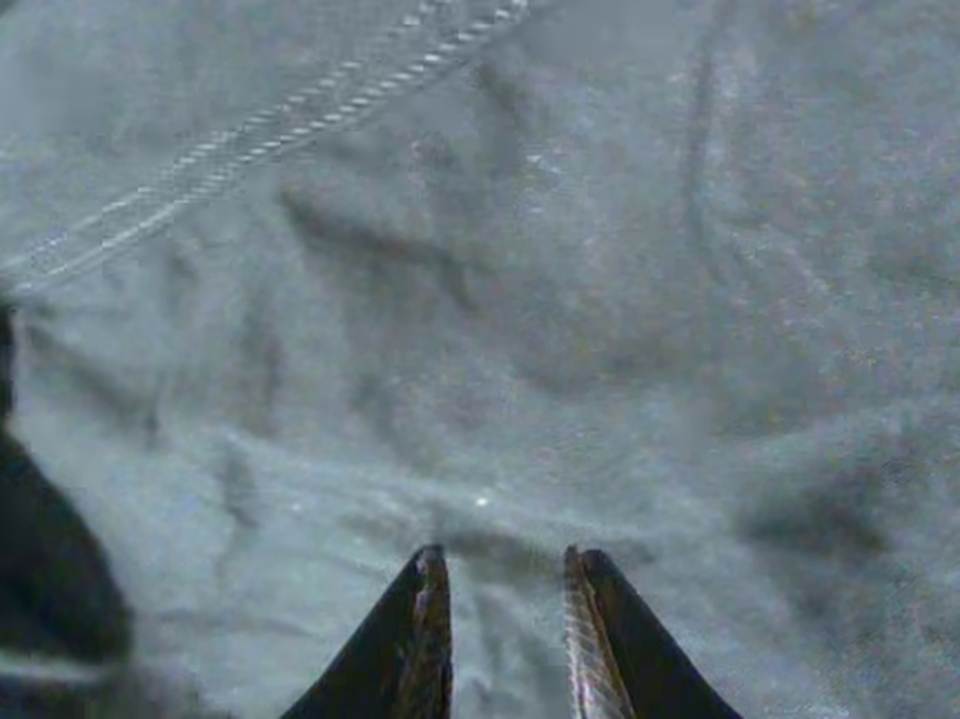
(1) Robot, how far forward along the gripper's pointing direction is the cloth seen at (660, 239) from your fingertips?
Solution: 4.5 cm
(2) left or right of the jaws: the cloth seen at (660, 239)
Solution: right
(3) Should the arm shift up or down, in the image from its camera, to be aimed at the cloth seen at (660, 239)?
Solution: up
